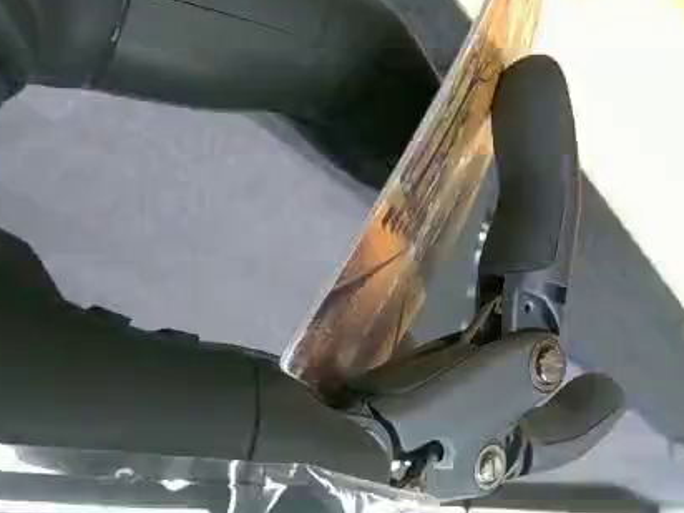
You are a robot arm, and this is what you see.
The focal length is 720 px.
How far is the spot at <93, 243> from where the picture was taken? ~260.5 cm
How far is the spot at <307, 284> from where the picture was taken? ~254.1 cm
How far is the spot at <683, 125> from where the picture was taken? ~25.1 cm
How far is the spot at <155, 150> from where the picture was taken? ~191.6 cm
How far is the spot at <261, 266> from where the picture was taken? ~248.0 cm
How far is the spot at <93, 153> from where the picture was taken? ~201.1 cm
